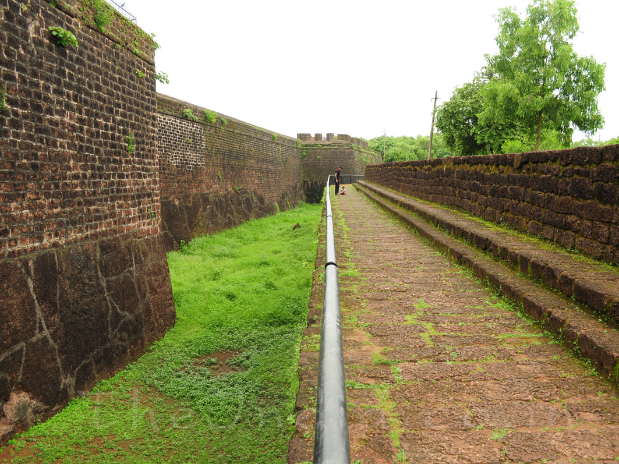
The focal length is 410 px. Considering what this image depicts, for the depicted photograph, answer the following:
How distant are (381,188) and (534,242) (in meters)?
12.1

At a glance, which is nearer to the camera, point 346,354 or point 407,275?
point 346,354

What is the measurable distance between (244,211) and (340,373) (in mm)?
17167

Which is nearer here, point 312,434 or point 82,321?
point 312,434

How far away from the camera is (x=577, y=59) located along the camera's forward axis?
20497mm

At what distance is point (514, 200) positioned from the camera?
5226mm

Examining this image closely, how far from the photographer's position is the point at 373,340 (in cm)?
291

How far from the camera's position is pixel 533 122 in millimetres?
22226

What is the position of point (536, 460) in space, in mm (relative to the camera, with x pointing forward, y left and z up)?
(1697, -950, -959)

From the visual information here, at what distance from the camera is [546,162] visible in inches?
176

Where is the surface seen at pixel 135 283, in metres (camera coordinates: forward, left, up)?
(6.03, 2.51, -0.75)

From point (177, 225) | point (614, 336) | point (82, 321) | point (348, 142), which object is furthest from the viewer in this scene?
point (348, 142)

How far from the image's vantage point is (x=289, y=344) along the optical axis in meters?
5.71

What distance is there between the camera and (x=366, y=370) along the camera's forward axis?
8.16 ft

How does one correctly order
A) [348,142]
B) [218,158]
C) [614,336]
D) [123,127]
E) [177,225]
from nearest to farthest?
1. [614,336]
2. [123,127]
3. [177,225]
4. [218,158]
5. [348,142]

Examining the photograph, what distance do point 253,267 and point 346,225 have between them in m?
3.18

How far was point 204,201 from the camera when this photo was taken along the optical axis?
46.3ft

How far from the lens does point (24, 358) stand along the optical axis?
153 inches

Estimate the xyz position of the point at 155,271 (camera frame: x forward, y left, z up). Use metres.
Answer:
(6.62, 2.45, -0.62)

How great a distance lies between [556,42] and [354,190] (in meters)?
13.2

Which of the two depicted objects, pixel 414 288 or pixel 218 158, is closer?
pixel 414 288

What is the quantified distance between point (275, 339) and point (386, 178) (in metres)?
11.8

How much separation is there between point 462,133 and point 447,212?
20652mm
